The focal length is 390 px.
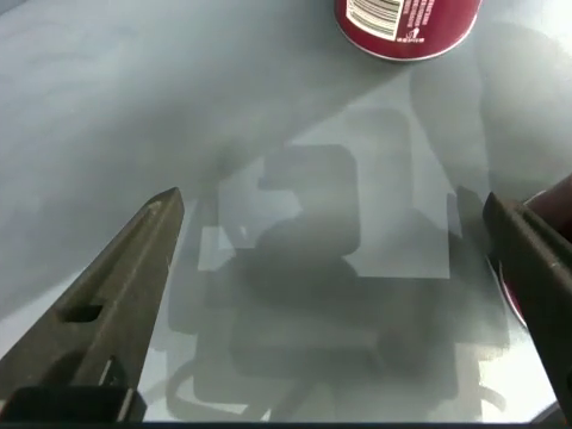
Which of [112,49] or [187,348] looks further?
[112,49]

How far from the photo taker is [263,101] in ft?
0.60

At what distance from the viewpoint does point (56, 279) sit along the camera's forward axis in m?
0.17

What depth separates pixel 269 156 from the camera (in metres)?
0.17

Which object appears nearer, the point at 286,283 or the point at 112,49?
the point at 286,283

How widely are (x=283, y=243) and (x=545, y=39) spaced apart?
150mm

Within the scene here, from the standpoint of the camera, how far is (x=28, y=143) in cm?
19.3

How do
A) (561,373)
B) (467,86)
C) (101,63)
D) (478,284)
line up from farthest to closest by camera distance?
(101,63), (467,86), (478,284), (561,373)

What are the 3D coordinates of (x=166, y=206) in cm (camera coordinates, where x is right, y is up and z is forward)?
(-3.5, 0.2, 11.6)

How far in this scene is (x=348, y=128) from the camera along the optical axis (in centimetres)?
17.1

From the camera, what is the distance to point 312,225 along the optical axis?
0.521 ft

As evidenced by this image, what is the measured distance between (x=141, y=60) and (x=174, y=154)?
2.30 inches

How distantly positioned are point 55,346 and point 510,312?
0.14m

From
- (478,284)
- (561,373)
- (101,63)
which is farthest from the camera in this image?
(101,63)

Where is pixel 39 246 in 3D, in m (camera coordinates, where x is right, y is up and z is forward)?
(-0.106, -0.014, 0.174)

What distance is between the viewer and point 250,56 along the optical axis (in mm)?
191

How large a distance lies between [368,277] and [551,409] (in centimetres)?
7.4

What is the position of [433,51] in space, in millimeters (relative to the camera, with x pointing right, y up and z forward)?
(64, 71, 168)

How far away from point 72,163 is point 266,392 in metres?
0.13

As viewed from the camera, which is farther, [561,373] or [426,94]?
[426,94]

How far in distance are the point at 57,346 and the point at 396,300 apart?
0.359 feet

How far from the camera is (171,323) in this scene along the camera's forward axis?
0.15 m

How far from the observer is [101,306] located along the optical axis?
8.5cm
